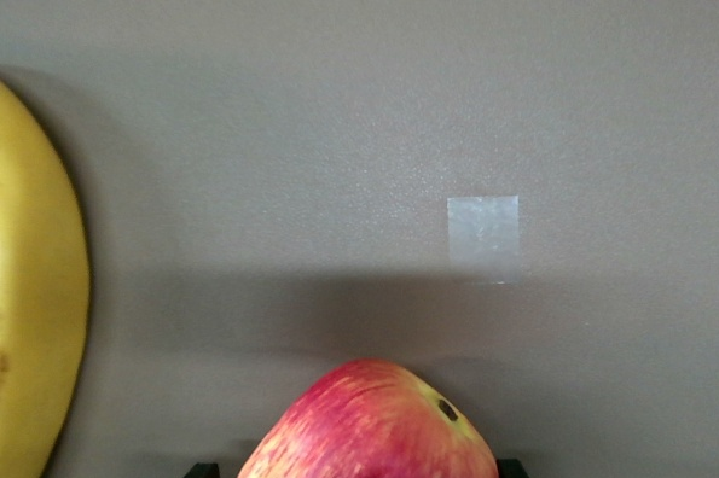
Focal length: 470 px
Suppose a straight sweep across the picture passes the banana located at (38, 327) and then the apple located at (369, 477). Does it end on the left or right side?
right
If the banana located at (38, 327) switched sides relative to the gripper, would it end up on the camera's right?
yes
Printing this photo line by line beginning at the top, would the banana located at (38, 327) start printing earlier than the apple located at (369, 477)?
yes
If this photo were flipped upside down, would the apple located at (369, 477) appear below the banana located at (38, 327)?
no
